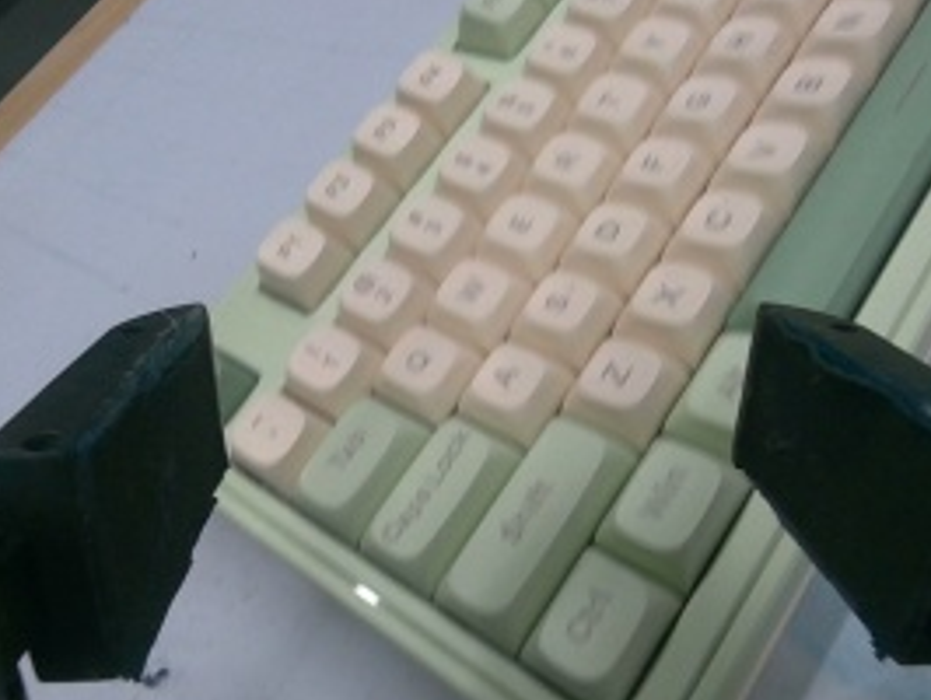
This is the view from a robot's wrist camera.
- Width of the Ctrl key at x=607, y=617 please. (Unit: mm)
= 17
